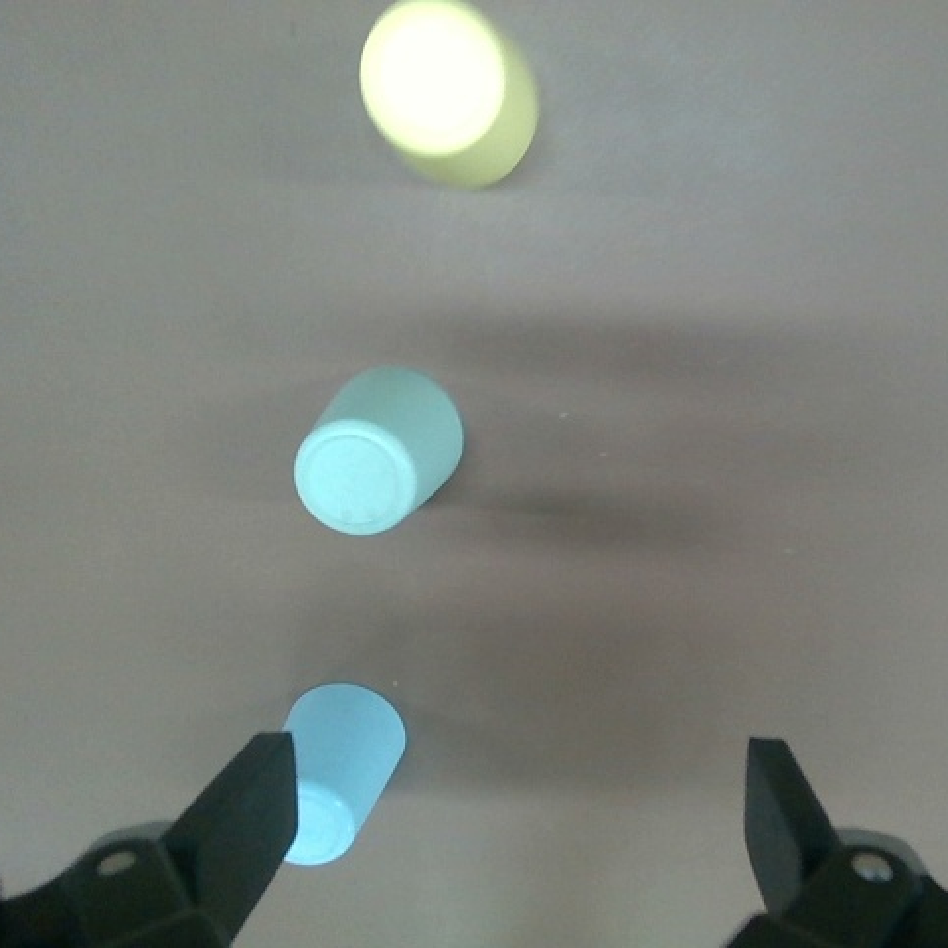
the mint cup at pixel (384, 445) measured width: 63 mm
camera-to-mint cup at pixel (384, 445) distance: 345 mm
